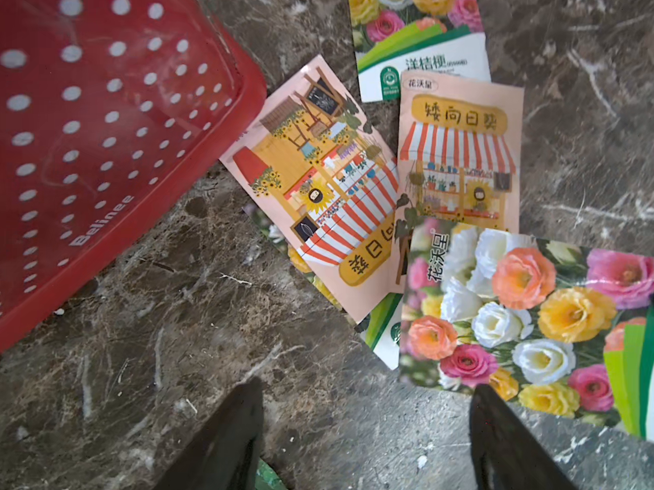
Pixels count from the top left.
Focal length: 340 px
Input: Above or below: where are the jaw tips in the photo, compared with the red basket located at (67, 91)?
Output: below
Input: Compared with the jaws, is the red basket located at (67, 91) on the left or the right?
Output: left
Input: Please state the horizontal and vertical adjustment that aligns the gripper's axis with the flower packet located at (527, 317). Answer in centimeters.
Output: right: 8.9 cm and down: 4.4 cm
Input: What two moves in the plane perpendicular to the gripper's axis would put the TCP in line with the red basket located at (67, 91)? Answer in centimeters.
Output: left: 11.4 cm and up: 6.5 cm
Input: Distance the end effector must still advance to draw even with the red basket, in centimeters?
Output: about 7.6 cm
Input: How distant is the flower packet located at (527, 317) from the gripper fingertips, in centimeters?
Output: about 12.5 cm
